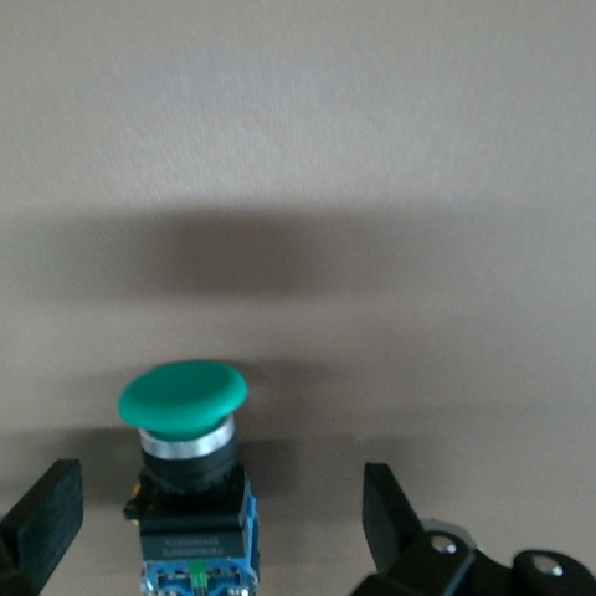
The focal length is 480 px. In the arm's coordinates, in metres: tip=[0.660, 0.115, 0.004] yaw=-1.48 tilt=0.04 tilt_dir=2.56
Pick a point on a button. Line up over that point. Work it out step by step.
Button: at (184, 466)
Going straight down, the gripper lands at: (227, 474)
Error right in the picture: about -0.010 m
Error up in the picture: about 0.015 m
Picture right, in the arm's axes = (cos(yaw), sin(yaw)) = (cos(-1.48), sin(-1.48)) = (0.091, -0.996)
Picture up, in the arm's axes = (-sin(yaw), cos(yaw)) = (0.996, 0.091)
Move = error right * picture right + error up * picture up = -0.010 * (0.091, -0.996) + 0.015 * (0.996, 0.091) = (0.014, 0.011) m
Target = tip + move = (0.660, 0.115) + (0.014, 0.011) = (0.674, 0.126) m
Length of the move = sqrt(0.014^2 + 0.011^2) = 0.018 m
Lined up before the move (within 0.02 m)? 0.018 < 0.02, so yes
